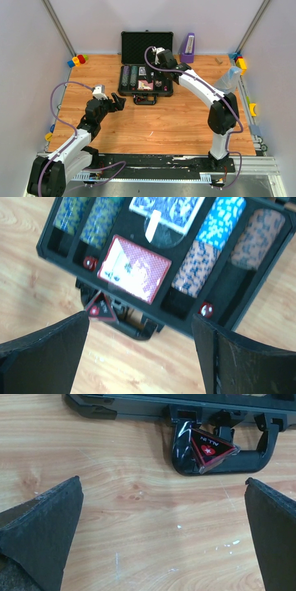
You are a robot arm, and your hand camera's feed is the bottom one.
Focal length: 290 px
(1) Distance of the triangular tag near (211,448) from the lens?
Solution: 285 mm
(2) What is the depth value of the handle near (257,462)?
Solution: 324 mm
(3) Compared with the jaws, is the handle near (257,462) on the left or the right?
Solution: right
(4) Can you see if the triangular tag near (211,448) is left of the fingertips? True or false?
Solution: false
